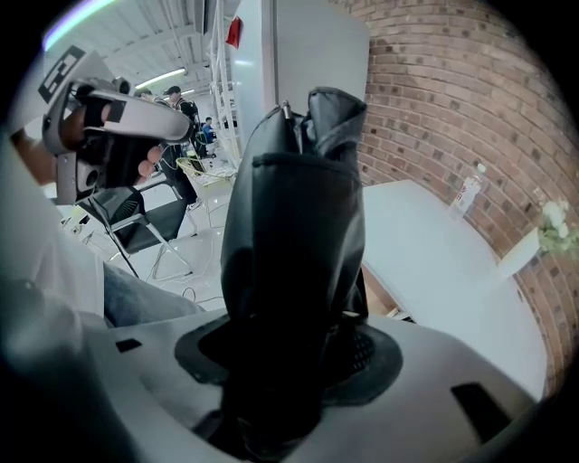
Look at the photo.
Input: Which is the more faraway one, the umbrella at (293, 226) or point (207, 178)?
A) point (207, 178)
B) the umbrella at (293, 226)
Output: A) point (207, 178)
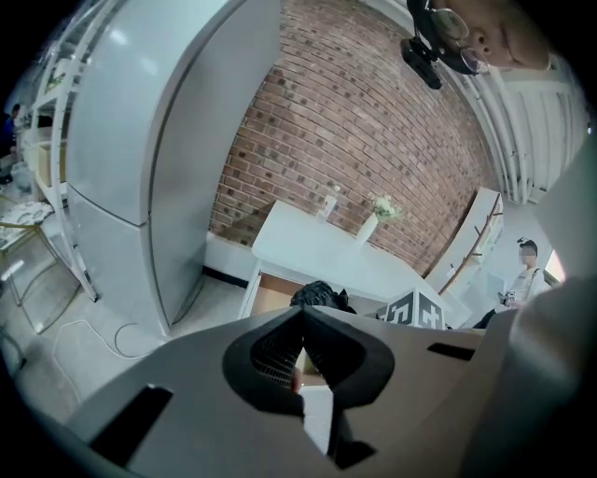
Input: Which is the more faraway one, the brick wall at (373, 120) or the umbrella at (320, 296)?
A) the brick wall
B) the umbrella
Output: A) the brick wall
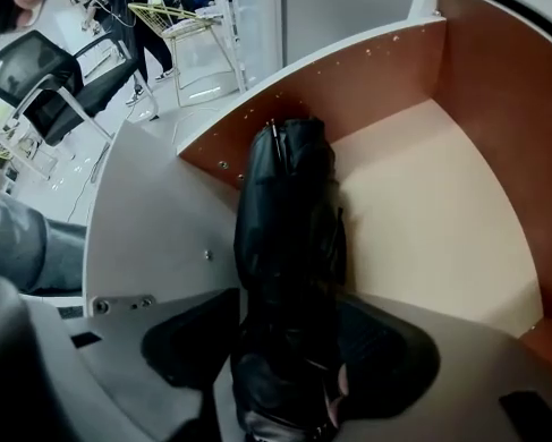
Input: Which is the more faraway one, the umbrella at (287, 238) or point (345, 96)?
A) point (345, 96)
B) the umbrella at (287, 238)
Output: A) point (345, 96)
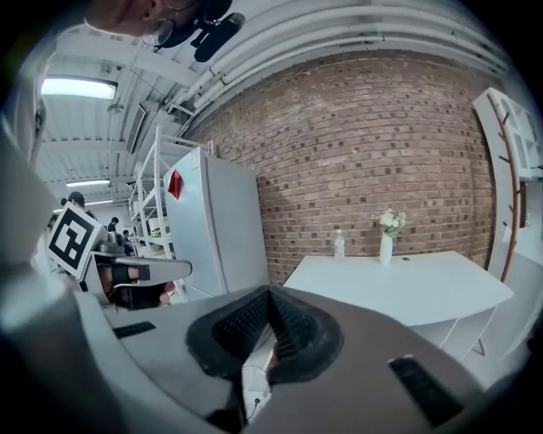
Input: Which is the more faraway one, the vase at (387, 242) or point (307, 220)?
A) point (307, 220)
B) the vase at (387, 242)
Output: A) point (307, 220)
